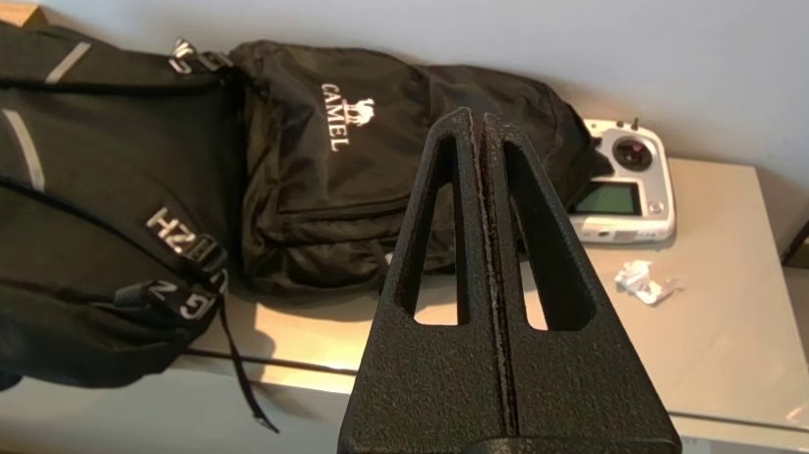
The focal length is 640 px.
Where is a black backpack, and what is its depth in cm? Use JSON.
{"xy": [19, 156], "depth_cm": 48.3}
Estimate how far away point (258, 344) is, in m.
0.625
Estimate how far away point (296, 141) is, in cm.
66.5
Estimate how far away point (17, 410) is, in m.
0.818
